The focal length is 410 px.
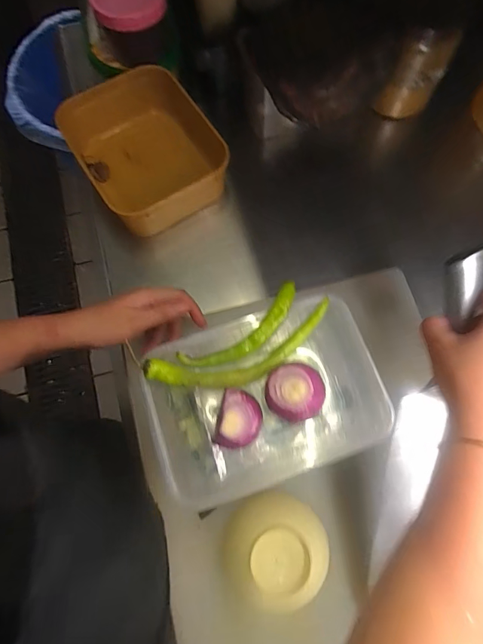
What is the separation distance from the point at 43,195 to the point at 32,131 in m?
0.620

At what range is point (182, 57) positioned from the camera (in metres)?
0.563

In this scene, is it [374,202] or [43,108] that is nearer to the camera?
[374,202]

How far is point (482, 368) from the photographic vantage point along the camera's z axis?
0.291 meters

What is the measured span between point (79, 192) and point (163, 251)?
1269 millimetres

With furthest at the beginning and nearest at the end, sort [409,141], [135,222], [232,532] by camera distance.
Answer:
1. [409,141]
2. [135,222]
3. [232,532]

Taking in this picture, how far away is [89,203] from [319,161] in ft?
3.991

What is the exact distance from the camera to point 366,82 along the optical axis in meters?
0.521

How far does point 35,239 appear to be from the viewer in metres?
1.657

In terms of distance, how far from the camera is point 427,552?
24.2cm

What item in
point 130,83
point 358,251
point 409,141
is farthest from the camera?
point 358,251

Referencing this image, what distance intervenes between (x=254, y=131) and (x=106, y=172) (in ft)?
0.714

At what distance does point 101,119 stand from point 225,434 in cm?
49.0

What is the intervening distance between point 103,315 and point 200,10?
46.3 centimetres

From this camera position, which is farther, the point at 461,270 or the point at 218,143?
the point at 218,143

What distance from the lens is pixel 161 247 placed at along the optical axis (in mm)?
542

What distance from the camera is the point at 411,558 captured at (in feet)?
0.800

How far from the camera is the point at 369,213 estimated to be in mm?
695

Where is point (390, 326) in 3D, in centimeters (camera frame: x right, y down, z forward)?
(18.5, 0.5, 51.0)

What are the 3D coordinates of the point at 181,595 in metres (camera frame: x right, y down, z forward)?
(-0.057, 0.263, 0.409)

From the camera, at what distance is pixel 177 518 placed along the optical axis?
0.427 m

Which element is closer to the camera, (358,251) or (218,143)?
(218,143)

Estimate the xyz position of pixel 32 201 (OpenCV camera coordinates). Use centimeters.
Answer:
(-85.3, -49.5, 170.3)
